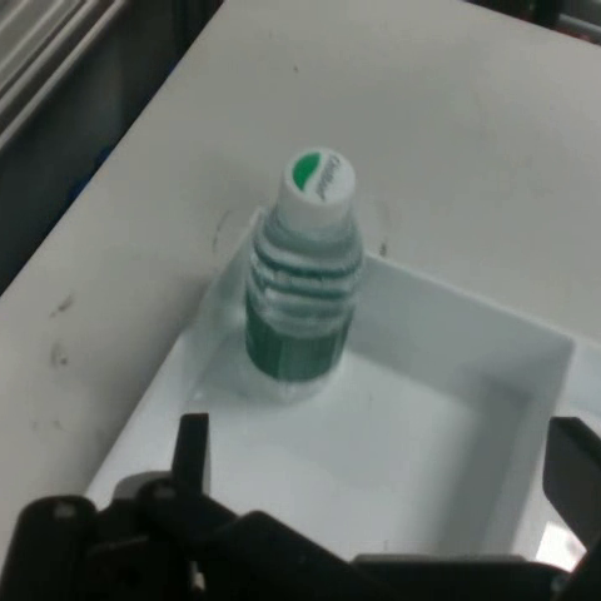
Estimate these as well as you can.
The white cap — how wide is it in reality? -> 33 mm
